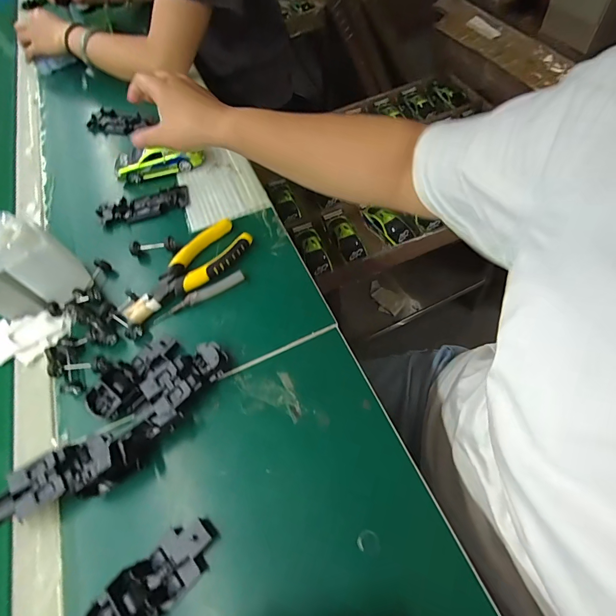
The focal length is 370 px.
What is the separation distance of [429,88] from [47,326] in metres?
0.955

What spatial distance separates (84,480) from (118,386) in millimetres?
92

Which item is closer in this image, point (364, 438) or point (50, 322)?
point (364, 438)

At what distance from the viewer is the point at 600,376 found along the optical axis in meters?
0.214

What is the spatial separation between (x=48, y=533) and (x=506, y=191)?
45.2 cm

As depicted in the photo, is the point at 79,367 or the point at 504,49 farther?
the point at 504,49

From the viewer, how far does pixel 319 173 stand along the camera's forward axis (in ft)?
1.273

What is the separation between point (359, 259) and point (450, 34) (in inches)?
24.82

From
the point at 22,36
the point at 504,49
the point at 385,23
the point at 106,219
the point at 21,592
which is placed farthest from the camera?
the point at 385,23

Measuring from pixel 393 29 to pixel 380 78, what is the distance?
0.159 meters

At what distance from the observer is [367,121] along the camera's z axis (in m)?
0.359

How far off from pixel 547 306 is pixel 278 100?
818 mm

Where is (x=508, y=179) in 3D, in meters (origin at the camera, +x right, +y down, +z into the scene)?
(0.135, -0.087, 0.248)

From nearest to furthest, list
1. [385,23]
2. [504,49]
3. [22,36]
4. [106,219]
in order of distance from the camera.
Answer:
[106,219] < [22,36] < [504,49] < [385,23]

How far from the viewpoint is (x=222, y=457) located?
33.5cm

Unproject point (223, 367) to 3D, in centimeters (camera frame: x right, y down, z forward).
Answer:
(-8.3, 5.9, 36.2)

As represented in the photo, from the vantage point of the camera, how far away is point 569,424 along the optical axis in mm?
233

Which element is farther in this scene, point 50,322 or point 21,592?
point 50,322

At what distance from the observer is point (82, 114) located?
794 mm

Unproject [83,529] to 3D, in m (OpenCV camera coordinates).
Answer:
(-0.190, 0.188, 0.311)

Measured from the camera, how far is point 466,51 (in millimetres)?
845

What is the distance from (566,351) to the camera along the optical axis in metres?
0.232

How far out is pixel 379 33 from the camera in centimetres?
127.7
